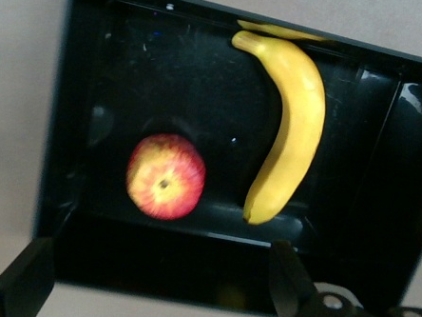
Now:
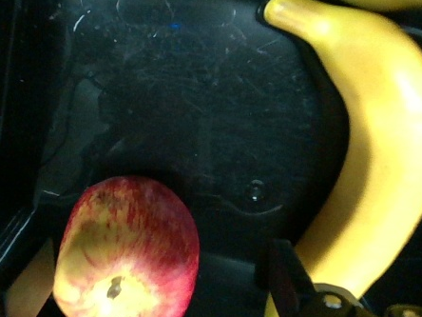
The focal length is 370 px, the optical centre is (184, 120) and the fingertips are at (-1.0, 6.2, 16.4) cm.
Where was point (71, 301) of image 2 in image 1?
[143, 191]
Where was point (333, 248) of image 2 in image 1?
[275, 166]
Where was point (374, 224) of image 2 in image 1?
[296, 149]
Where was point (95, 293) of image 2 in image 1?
[154, 186]
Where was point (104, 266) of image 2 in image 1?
[159, 171]
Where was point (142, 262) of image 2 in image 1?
[178, 168]
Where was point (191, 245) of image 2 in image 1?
[201, 162]
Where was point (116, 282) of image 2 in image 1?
[165, 180]
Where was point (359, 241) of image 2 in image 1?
[288, 159]
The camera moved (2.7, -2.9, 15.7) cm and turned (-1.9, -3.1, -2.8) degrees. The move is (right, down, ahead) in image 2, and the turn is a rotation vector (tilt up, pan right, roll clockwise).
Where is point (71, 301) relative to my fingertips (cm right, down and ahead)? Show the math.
In image 1: (143, 191)
Lens distortion: small
With the camera's turn undone = (143, 191) rotated by (1.9, 3.1, 2.8) degrees = (160, 176)
Disparity in y = 176 - 301 = -125 px
Pixels from centre = 176 - 120 = 56 px
Depth = (focal length * move down - pixels from centre * move ahead) / disparity = (370 * (-2.9) - 56 * 15.7) / (-125) = (-1073 - 879.2) / (-125) = -1952.2 / (-125) = 15.6 cm
Right of the camera = (x - centre x) * depth / focal length = (71 - 184) * 15.6 / 370 = -4.8 cm
Down from the camera = (y - centre y) * depth / focal length = (301 - 120) * 15.6 / 370 = 7.6 cm
Offset = (right, down, depth) - fingertips = (-4.8, 7.6, 15.6) - (-1.0, 6.2, 16.4) = (-3.8, 1.4, -0.8) cm
Between the fingers? maybe
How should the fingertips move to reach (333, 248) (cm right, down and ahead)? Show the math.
In image 1: (275, 166)
Lens distortion: small
With the camera's turn undone = (275, 166) rotated by (1.9, 3.1, 2.8) degrees = (294, 159)
Disparity in y = 159 - 248 = -89 px
Pixels from centre = 159 - 120 = 39 px
Depth = (focal length * move down - pixels from centre * move ahead) / disparity = (370 * (-2.9) - 39 * 15.7) / (-89) = (-1073 - 612.3) / (-89) = -1685.3 / (-89) = 18.9 cm
Right of the camera = (x - centre x) * depth / focal length = (333 - 184) * 18.9 / 370 = 7.6 cm
Down from the camera = (y - centre y) * depth / focal length = (248 - 120) * 18.9 / 370 = 6.5 cm
Offset = (right, down, depth) - fingertips = (7.6, 6.5, 18.9) - (-1.0, 6.2, 16.4) = (8.6, 0.3, 2.5) cm
Between the fingers? no
